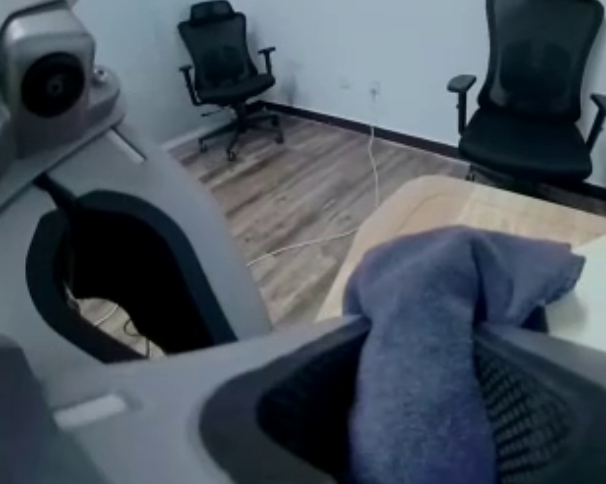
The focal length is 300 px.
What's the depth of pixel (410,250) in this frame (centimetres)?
11.0 cm
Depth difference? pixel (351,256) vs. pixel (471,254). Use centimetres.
14.8 cm
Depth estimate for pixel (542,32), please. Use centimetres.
72.6 cm
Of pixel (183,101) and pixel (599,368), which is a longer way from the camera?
Pixel (183,101)
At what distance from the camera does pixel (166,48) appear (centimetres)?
210.9 cm
